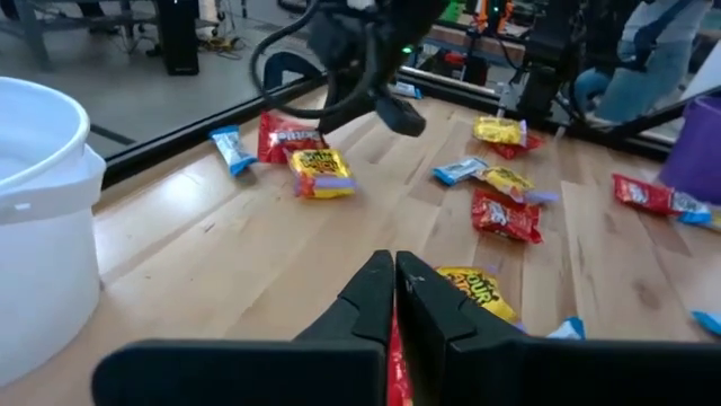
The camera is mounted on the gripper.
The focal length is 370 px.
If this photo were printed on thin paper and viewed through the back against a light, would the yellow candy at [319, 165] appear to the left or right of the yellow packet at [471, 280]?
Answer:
right
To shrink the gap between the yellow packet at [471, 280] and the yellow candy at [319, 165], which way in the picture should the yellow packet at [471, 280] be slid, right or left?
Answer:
left
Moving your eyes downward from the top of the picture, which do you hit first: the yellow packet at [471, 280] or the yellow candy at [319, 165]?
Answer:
the yellow candy
